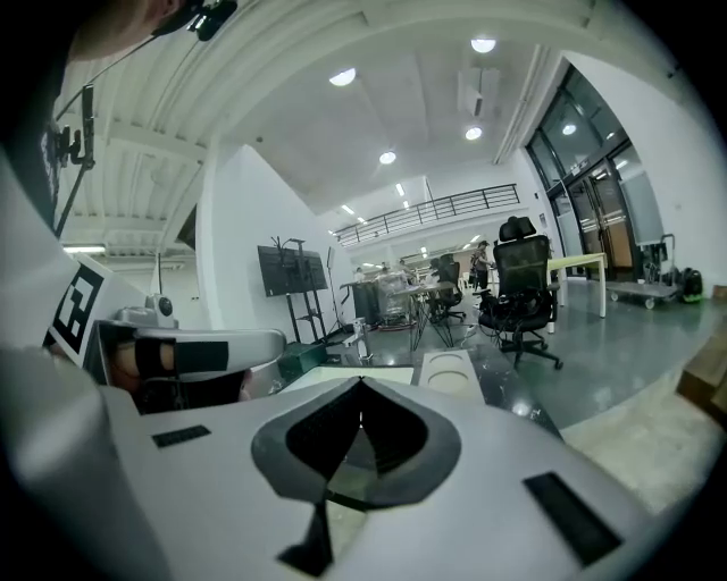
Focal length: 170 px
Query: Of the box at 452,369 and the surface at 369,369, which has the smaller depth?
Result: the box at 452,369
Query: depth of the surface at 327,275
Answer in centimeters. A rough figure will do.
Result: 324 centimeters
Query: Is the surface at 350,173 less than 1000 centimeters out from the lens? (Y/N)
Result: Y
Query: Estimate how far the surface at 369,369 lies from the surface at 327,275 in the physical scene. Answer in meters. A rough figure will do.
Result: 2.80 meters
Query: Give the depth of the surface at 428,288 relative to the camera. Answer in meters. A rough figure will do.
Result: 1.51 meters
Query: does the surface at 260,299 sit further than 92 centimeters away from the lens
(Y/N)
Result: Y
